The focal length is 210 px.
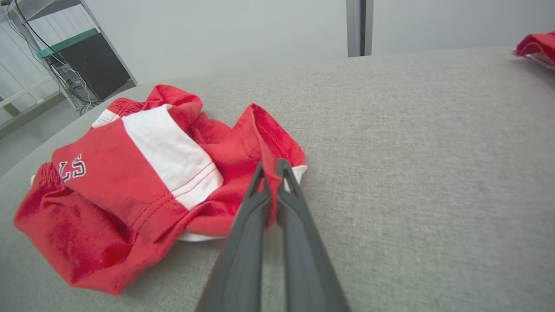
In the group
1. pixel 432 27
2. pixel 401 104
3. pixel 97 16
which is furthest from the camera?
pixel 97 16

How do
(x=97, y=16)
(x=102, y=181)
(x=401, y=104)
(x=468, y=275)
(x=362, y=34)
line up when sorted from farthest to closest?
(x=97, y=16) → (x=362, y=34) → (x=401, y=104) → (x=102, y=181) → (x=468, y=275)

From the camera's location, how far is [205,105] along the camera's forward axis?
31.3 centimetres

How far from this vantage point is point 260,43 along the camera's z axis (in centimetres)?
68.4

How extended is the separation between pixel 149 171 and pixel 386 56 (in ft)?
1.144

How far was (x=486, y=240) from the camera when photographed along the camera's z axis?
110 mm

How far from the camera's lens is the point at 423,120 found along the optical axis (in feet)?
0.598

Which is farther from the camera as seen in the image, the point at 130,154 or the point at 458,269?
the point at 130,154

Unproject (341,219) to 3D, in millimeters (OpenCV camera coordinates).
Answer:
(43, 42, 138)

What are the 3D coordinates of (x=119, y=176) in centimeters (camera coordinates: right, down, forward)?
(-10.1, 1.5, 13.4)

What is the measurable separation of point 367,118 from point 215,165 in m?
0.146

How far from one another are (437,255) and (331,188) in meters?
0.071

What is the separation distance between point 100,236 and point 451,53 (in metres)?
0.436

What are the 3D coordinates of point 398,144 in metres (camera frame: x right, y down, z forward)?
(0.098, -0.007, 0.169)

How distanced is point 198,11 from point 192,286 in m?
0.802

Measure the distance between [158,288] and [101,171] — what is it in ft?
0.283

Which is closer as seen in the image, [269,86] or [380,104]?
[380,104]

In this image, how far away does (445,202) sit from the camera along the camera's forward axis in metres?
0.128

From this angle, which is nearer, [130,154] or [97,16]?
[130,154]

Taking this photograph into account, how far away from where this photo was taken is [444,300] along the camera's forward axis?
9.8 cm

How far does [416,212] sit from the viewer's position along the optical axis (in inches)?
5.07

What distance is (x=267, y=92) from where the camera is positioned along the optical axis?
298 millimetres

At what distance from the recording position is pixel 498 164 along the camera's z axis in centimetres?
13.7
